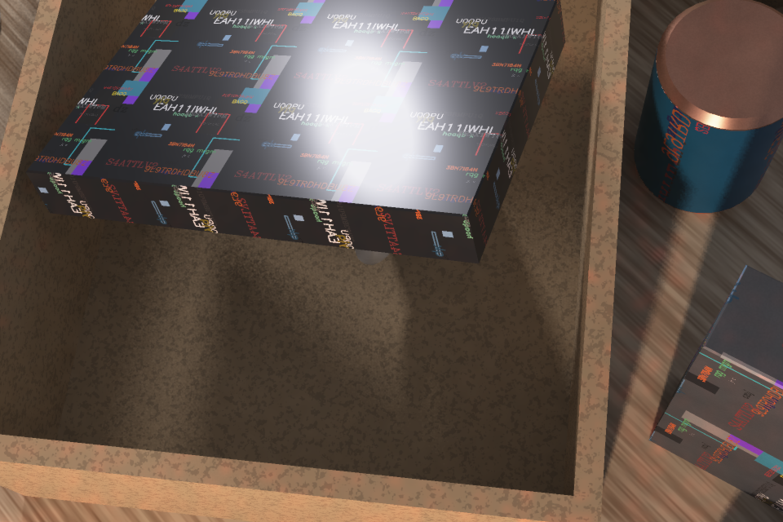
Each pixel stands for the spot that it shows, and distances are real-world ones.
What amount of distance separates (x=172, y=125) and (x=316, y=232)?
0.317ft

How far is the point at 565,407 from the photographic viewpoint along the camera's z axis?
0.609m

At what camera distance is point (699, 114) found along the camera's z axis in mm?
547

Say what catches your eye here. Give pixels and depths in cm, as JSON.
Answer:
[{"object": "box", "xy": [311, 121], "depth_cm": 51.9}]

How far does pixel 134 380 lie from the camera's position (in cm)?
63.6

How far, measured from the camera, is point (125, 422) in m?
0.628

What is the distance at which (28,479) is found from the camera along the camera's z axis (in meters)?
0.553

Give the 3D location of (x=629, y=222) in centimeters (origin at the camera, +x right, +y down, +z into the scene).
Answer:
(13.4, -2.2, 64.6)

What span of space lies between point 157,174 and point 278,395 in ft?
0.536

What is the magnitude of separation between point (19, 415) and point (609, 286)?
30.2 cm

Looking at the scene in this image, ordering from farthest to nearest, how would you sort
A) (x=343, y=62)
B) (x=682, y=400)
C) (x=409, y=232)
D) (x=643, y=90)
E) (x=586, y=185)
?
(x=643, y=90), (x=586, y=185), (x=343, y=62), (x=682, y=400), (x=409, y=232)

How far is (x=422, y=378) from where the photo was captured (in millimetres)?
622

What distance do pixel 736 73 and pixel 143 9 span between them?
36.1cm

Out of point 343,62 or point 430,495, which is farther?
point 343,62

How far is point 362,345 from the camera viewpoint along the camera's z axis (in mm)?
632

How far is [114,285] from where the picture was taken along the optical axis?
65.8cm

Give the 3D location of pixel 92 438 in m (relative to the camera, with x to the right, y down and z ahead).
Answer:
(-0.164, 0.097, 0.627)
